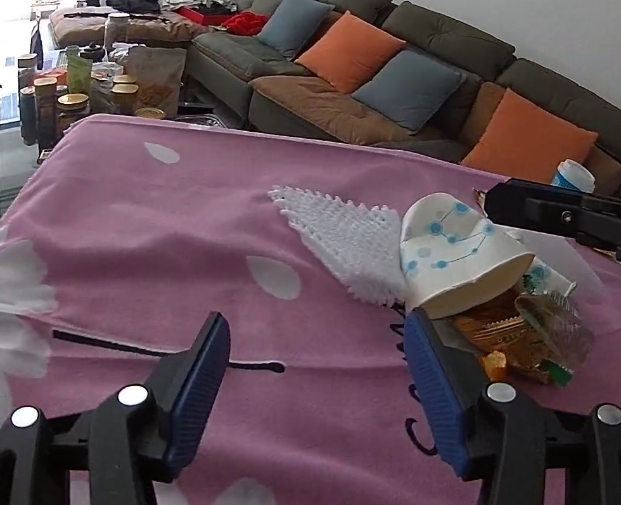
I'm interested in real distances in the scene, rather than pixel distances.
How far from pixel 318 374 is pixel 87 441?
0.133 m

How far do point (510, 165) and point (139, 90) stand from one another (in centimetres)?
122.3

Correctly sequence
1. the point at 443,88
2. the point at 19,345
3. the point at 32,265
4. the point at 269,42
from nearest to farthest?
the point at 19,345 → the point at 32,265 → the point at 443,88 → the point at 269,42

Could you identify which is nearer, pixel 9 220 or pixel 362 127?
pixel 9 220

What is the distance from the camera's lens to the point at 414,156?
0.410m

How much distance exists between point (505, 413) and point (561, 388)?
0.672ft

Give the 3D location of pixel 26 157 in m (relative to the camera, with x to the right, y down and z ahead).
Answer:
(-0.700, -0.215, 0.751)

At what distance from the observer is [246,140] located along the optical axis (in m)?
0.347

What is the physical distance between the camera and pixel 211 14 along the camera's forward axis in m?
2.136

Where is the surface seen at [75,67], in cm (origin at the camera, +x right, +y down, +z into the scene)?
(-64.4, -48.5, 83.0)

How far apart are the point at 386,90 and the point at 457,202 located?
1445mm

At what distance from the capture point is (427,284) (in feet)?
0.744

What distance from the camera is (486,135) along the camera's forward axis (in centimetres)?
130.8

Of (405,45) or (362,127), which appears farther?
(405,45)

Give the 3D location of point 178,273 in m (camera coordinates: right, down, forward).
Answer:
(-0.073, 0.012, 0.208)

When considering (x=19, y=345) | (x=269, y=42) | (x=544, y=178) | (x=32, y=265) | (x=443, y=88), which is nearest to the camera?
(x=19, y=345)

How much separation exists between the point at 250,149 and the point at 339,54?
1.579 m

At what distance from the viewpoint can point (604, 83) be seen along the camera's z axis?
117.8 cm

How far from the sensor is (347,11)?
1789 mm

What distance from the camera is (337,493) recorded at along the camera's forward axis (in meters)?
0.143

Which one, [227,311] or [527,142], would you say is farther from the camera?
[527,142]

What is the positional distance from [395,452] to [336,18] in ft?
6.882

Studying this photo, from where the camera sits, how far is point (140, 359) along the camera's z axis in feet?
0.536
